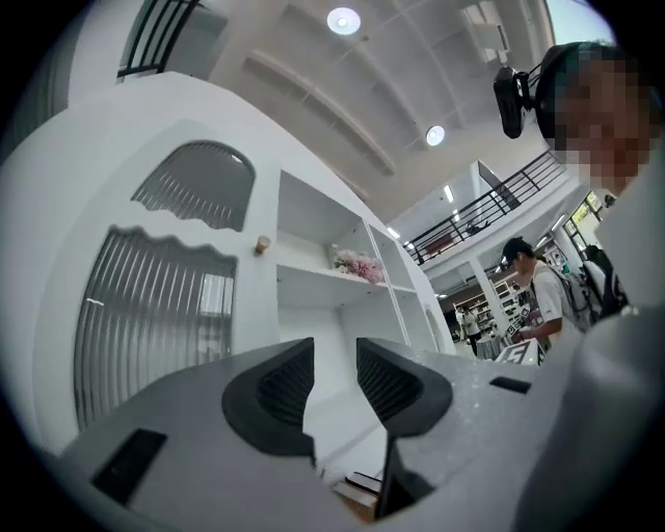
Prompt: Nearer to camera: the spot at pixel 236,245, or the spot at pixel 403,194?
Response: The spot at pixel 236,245

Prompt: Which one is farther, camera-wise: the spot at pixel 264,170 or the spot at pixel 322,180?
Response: The spot at pixel 322,180

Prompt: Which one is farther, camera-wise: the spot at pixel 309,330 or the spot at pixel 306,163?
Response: The spot at pixel 306,163

